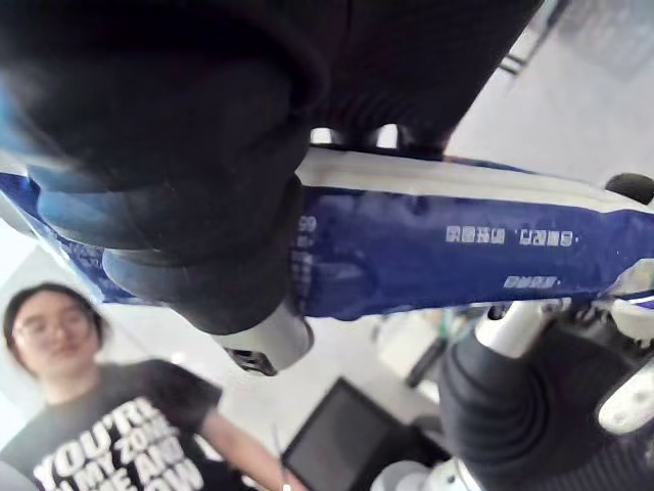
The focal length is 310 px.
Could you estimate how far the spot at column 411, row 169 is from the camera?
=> ~3.5 in.
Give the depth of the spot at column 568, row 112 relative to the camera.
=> ~20.6 in.
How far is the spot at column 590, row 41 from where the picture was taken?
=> ~16.6 in.
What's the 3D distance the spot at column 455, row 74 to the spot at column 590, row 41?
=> ~22.2 in.
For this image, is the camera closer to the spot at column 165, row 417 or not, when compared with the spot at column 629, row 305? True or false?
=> False.
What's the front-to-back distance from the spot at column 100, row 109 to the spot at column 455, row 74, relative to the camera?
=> ~0.9 in.
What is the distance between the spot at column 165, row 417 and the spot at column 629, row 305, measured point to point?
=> ~31.8 in.
